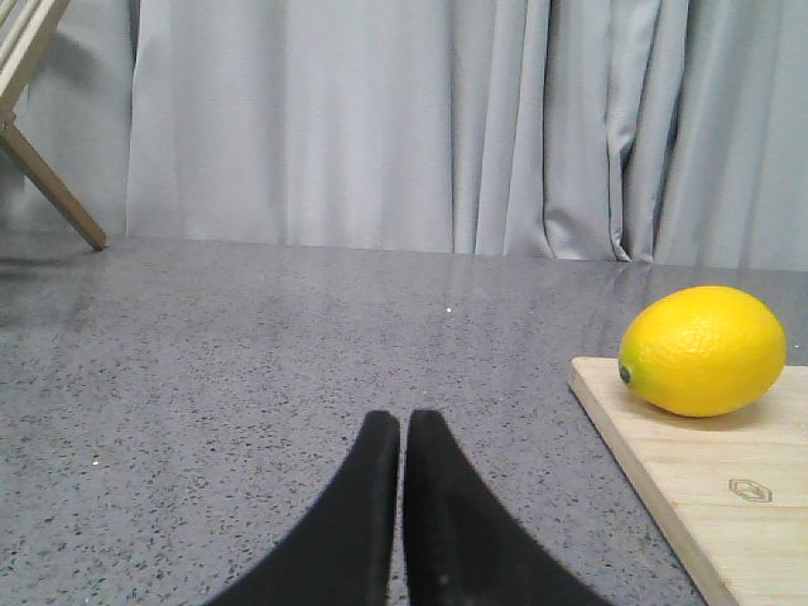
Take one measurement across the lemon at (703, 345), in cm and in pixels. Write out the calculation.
Actual size ≈ 6.8 cm
Opposite edges: (703, 285), (703, 417)
Size in the image = 417 − 285 = 132 px
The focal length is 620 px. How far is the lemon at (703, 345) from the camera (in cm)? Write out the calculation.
Distance = focal length × actual size ÷ size in the image = 620 × 6.8 ÷ 132 = 31.9 cm
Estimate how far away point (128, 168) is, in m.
0.702
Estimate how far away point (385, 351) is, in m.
0.440
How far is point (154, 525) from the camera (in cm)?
25.8
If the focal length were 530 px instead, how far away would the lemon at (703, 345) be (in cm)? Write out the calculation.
Distance = focal length × actual size ÷ size in the image = 530 × 6.8 ÷ 132 = 27.3 cm
